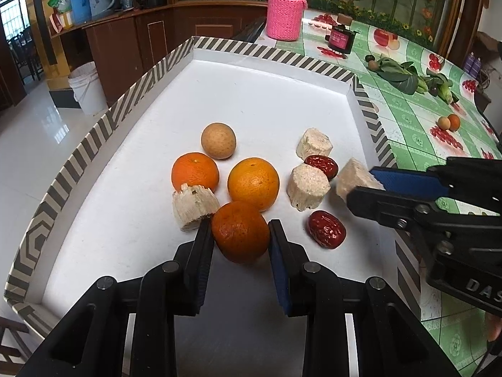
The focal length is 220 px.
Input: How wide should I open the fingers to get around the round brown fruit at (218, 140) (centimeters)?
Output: 2.5 centimeters.
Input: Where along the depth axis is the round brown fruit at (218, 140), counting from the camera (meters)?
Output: 0.153 meters.
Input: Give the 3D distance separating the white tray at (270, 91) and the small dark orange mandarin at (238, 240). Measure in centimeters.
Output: 19.3 centimeters.
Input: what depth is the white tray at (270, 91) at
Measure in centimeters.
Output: 24.0 centimeters.
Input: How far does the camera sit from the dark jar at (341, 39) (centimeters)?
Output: 37.9 centimeters.
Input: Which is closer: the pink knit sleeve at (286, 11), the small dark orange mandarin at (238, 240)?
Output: The small dark orange mandarin.
